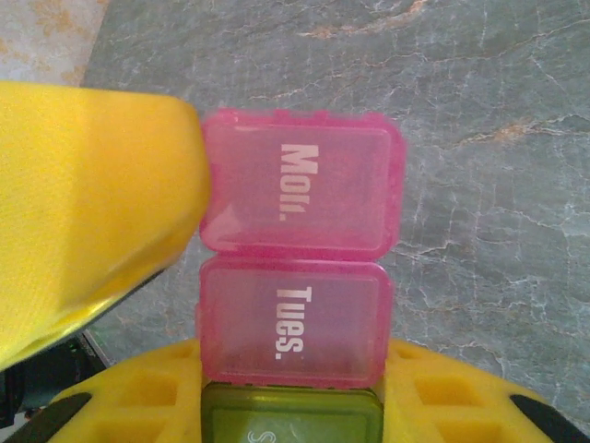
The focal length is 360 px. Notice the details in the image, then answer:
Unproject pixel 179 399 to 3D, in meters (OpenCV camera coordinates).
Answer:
(-0.021, 0.031, 0.062)

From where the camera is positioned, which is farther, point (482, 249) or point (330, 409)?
point (482, 249)

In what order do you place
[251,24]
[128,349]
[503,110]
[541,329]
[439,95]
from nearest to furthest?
[541,329] → [503,110] → [439,95] → [251,24] → [128,349]

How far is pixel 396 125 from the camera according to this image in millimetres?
246

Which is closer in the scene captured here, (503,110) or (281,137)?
(281,137)

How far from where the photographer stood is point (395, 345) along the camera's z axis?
8.4 cm

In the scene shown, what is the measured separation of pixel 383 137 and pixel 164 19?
442 millimetres

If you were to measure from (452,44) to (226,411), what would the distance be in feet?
0.812

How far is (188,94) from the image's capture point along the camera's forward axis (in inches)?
14.71

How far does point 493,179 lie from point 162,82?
1.161 feet

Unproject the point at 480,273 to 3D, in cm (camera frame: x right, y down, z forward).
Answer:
(10.6, 3.2, 20.8)

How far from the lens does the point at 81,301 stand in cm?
6.1

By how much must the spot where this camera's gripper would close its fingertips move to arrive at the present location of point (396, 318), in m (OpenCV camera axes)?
(0.063, 0.029, 0.138)

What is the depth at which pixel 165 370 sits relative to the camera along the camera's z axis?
0.235 feet

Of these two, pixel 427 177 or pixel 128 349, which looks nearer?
pixel 427 177

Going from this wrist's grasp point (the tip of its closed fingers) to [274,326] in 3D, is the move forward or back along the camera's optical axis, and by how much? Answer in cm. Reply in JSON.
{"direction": "back", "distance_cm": 2.0}

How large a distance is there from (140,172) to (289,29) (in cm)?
29.9

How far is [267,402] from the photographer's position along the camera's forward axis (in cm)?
7.4

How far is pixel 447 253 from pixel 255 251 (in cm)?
17.9

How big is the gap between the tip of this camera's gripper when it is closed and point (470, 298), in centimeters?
15.4

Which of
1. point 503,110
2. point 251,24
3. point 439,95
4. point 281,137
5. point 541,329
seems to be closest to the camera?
point 281,137

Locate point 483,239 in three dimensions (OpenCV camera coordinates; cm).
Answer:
(10.8, 1.2, 20.9)

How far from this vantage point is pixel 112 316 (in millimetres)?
404

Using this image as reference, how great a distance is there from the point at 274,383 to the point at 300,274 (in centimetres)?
2.5

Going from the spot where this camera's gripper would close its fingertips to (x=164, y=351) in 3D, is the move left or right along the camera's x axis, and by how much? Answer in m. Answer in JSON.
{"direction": "left", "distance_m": 0.030}

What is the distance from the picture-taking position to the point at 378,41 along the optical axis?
0.856 feet

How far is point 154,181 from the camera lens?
0.055m
